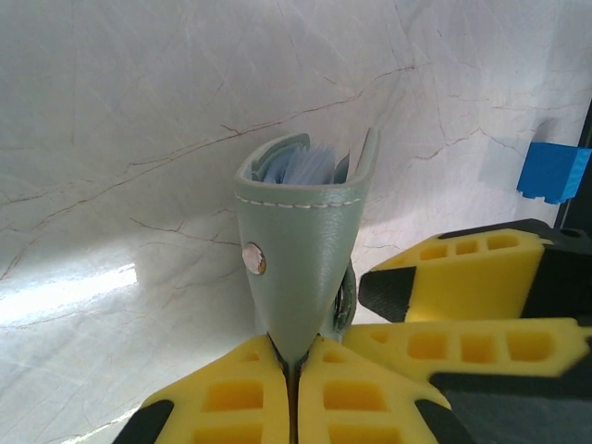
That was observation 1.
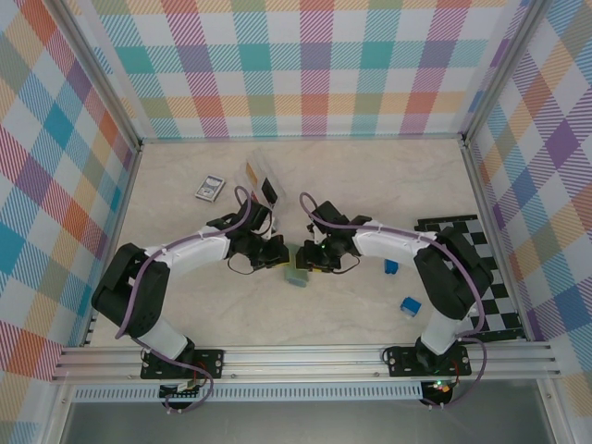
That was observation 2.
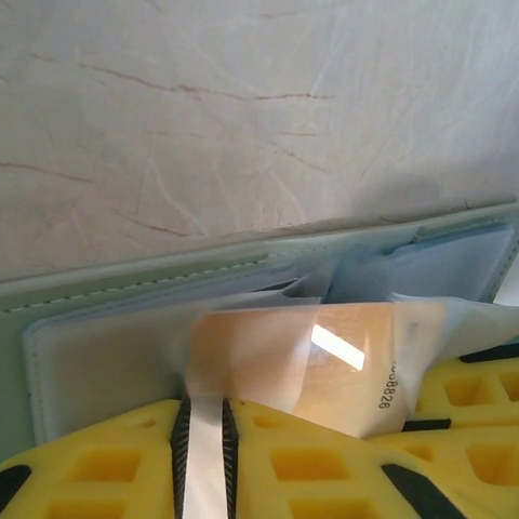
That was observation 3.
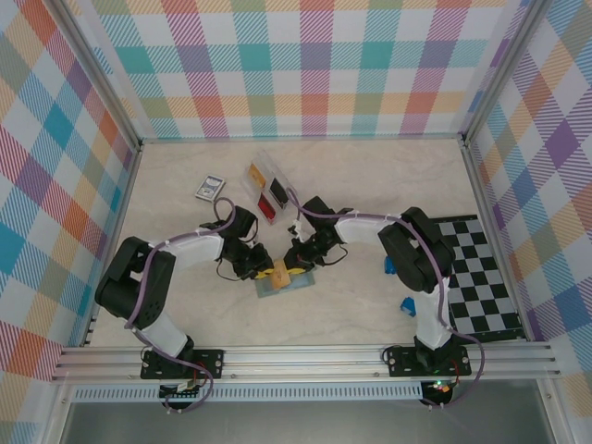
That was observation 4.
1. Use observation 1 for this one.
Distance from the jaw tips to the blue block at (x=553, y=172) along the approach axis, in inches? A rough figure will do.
7 inches
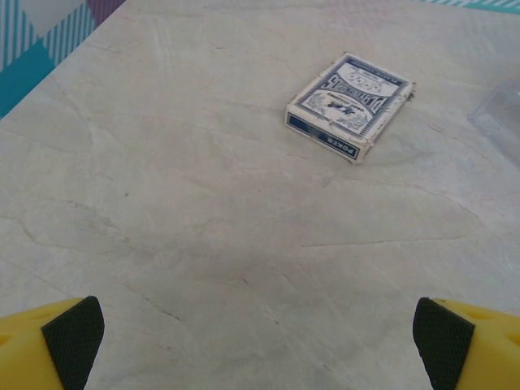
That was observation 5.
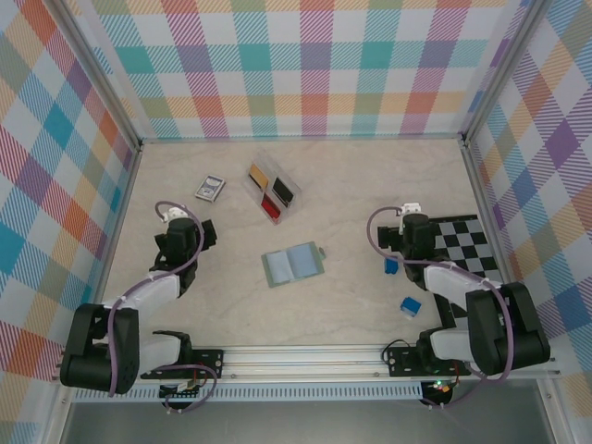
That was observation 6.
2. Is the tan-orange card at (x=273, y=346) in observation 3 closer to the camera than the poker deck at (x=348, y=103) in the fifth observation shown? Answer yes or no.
yes
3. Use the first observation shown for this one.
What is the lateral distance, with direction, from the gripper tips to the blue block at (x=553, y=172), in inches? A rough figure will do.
8 inches right
